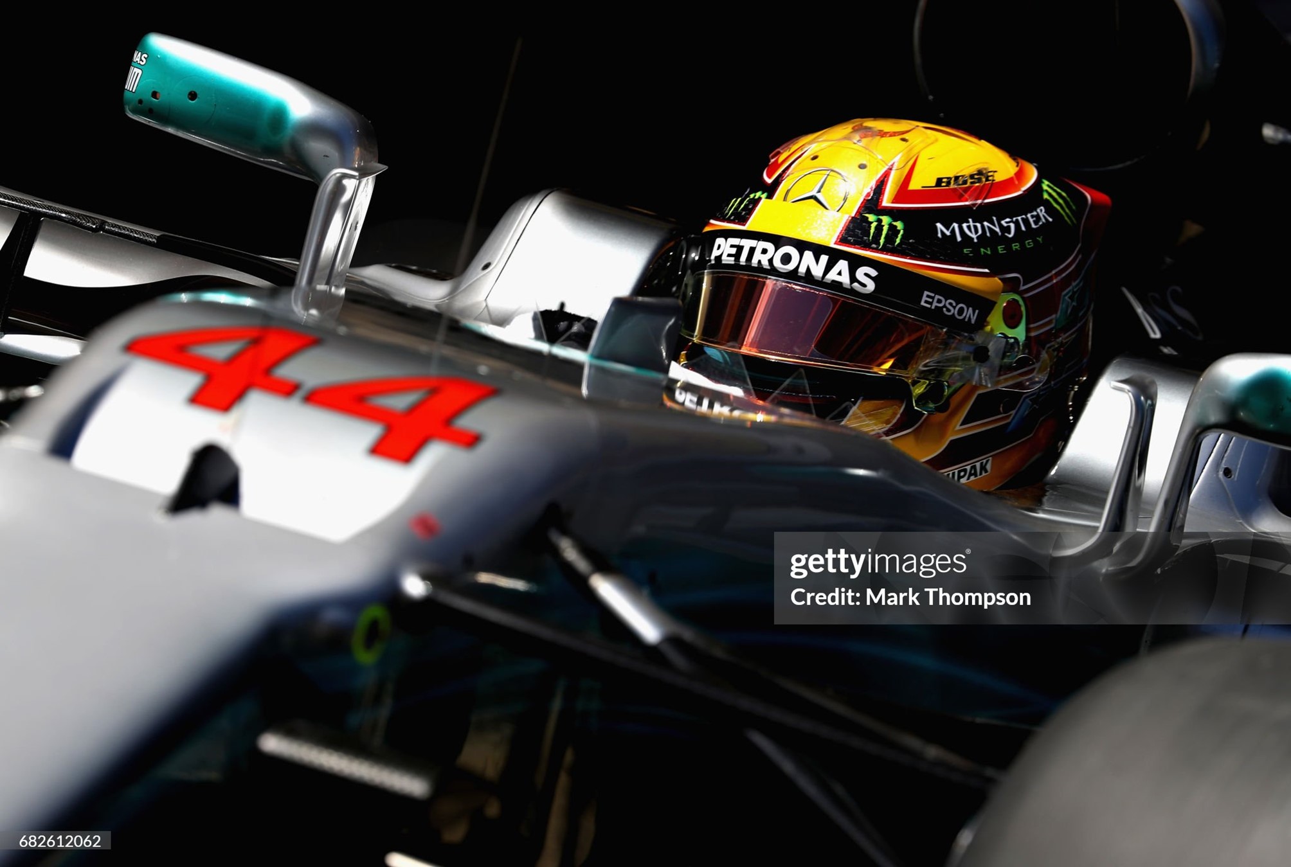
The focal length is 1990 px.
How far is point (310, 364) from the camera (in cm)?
90.8
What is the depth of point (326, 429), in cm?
87.7
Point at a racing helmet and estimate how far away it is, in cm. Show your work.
Location: (900, 295)
Edges: (664, 253), (1090, 334)
Size in pixels = √((1090 - 664)² + (334 - 253)²) = 434 px
True size ≈ 31.7 cm
Distance = focal length × true size / size in pixels = 1990 × 31.7 / 434 = 145.4 cm
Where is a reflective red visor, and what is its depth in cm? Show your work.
Location: (803, 325)
Edges: (687, 302), (937, 349)
Size in pixels = √((937 - 687)² + (349 - 302)²) = 254 px
True size ≈ 18.1 cm
Distance = focal length × true size / size in pixels = 1990 × 18.1 / 254 = 141.8 cm
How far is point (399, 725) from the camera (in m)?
0.86
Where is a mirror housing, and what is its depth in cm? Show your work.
Location: (270, 142)
Edges: (148, 34), (361, 230)
Size in pixels = √((361 - 148)² + (230 - 34)²) = 289 px
True size ≈ 16.8 cm
Distance = focal length × true size / size in pixels = 1990 × 16.8 / 289 = 115.7 cm
